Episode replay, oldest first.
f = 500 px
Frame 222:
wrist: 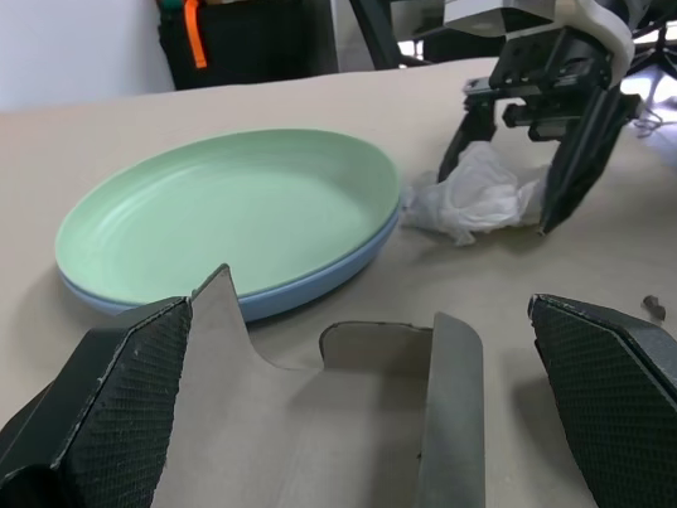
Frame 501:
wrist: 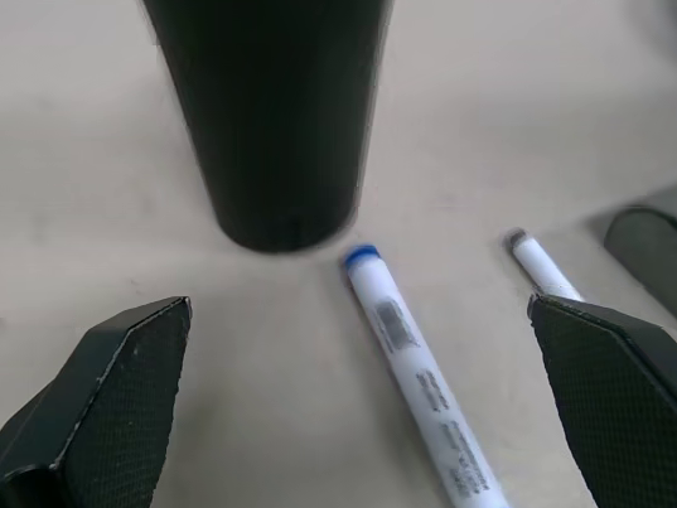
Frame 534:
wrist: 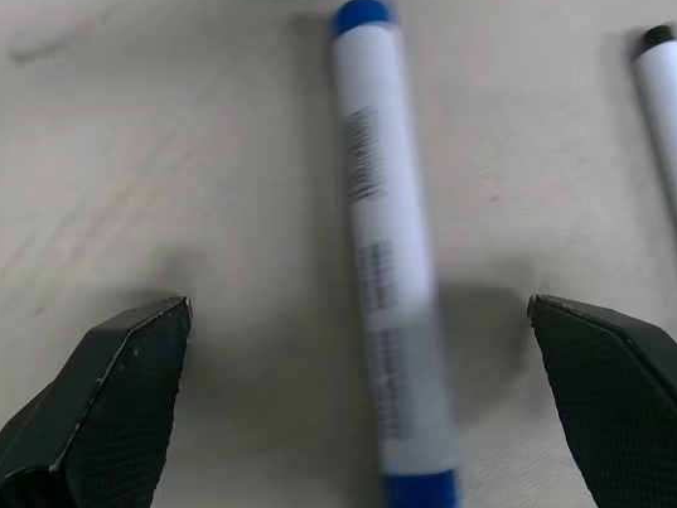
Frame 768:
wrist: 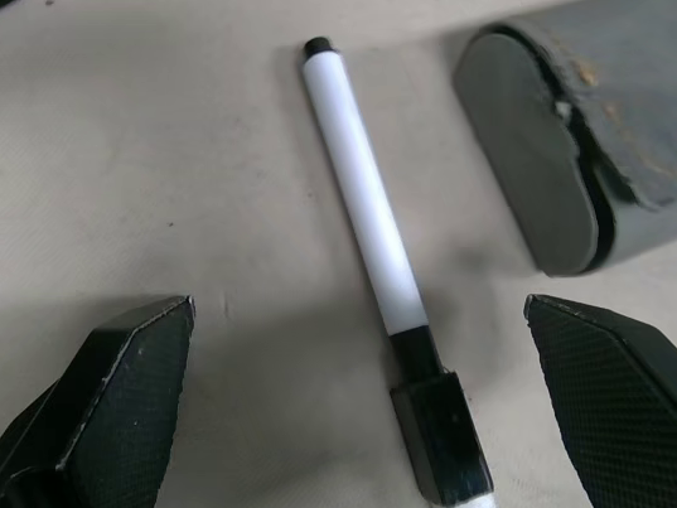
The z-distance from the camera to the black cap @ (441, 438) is 9.7 cm.
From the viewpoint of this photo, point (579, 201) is 10.7 cm away.
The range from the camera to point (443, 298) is 11.5 cm.
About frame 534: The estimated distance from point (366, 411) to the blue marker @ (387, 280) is 2.7 cm.
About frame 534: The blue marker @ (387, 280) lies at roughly 10.0 cm from the camera.
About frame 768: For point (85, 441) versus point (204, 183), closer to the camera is point (85, 441).
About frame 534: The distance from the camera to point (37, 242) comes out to 10.9 cm.
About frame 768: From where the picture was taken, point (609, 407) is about 7.5 cm away.
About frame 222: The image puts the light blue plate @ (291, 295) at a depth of 21.3 cm.
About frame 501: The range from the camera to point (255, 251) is 20.1 cm.
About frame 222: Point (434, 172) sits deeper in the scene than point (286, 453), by 14.9 cm.
